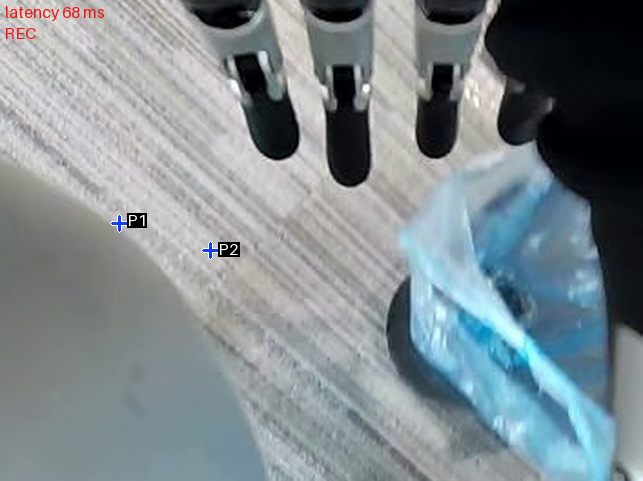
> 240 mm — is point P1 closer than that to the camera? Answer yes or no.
No.
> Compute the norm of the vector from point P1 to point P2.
90 mm.
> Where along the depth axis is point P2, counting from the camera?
597 mm.
